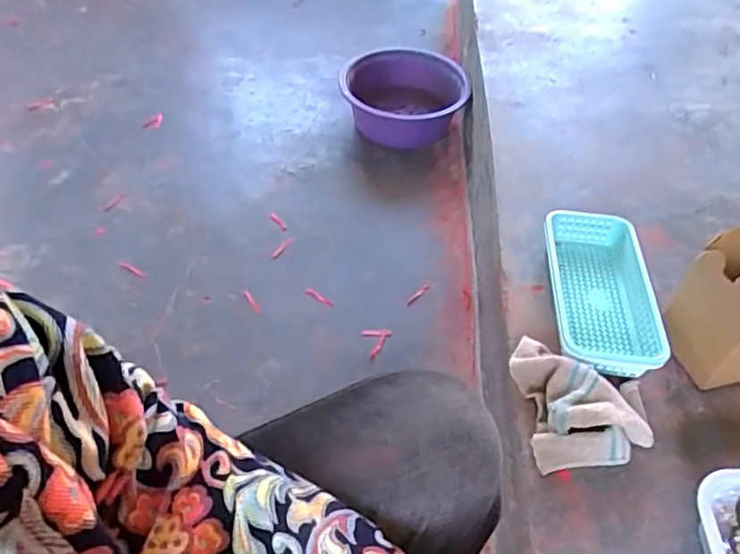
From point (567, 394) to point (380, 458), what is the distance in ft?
1.229

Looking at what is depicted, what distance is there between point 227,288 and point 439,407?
0.734 metres

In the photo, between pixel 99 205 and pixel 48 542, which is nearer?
pixel 48 542

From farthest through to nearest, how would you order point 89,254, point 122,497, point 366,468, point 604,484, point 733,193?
point 89,254 → point 733,193 → point 604,484 → point 366,468 → point 122,497

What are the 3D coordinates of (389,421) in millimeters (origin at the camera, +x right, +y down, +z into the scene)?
(13, 100, 416)

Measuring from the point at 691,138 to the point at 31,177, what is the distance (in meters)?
1.340

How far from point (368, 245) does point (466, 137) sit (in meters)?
0.343

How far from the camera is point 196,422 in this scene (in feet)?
1.197

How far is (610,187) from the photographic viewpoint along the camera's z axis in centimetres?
103.4

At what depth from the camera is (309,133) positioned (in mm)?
1383

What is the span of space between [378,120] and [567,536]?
926 mm

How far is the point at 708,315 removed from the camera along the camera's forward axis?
2.318 ft

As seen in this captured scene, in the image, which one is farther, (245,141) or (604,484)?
(245,141)

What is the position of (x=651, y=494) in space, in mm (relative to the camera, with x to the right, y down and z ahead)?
(321, 248, 685)

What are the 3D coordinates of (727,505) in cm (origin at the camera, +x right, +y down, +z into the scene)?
(37.2, 23.7, 62.6)

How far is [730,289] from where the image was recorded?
0.667 metres

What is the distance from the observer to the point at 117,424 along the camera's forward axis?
29.7cm

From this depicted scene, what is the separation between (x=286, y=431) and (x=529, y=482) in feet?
1.253

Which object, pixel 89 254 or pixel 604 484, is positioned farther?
pixel 89 254

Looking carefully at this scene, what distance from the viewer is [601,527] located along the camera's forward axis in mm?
664

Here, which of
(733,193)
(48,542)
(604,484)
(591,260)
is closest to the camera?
(48,542)

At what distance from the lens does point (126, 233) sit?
116.6 centimetres

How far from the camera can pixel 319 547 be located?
34.9cm
